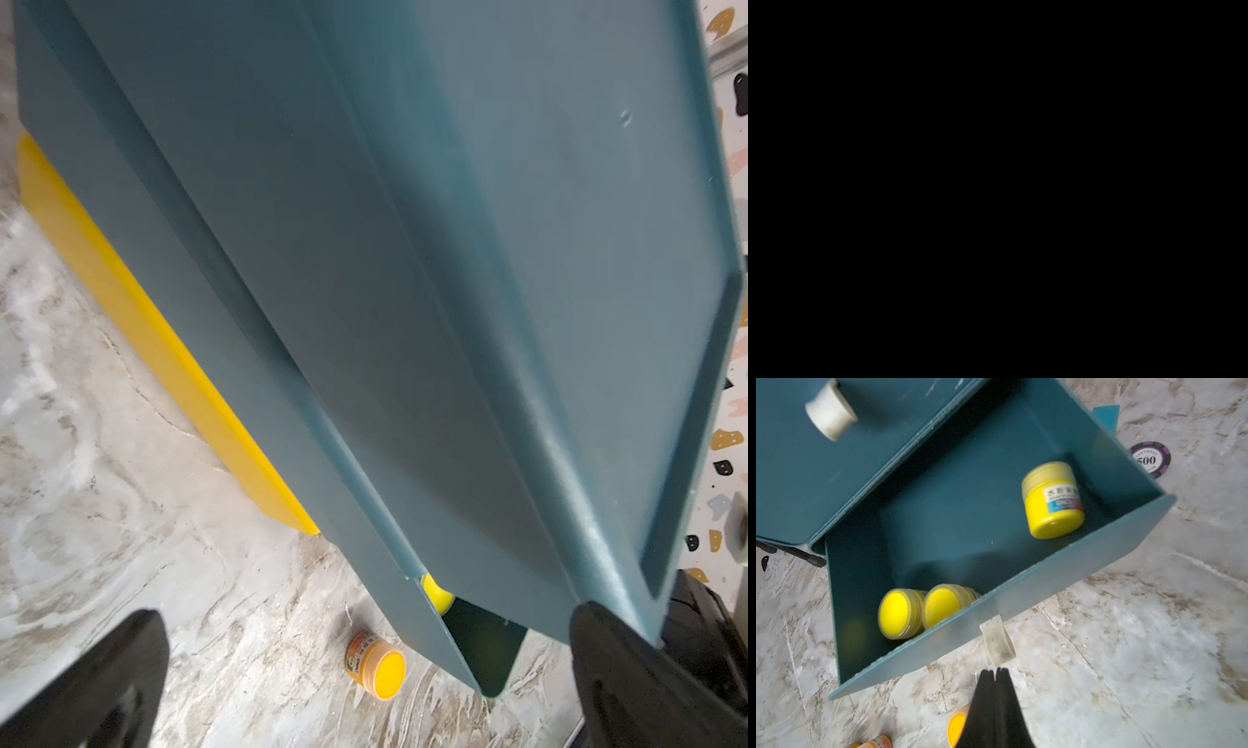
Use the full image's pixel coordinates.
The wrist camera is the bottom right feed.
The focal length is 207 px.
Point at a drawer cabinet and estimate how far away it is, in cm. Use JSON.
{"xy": [767, 473], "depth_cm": 10.2}
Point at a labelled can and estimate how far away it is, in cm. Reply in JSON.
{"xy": [1055, 501], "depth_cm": 12.7}
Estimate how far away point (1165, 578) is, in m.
0.18
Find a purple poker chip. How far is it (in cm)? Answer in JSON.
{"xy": [1149, 460], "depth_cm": 20.2}
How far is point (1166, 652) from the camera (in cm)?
16.7
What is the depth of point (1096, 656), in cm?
18.6
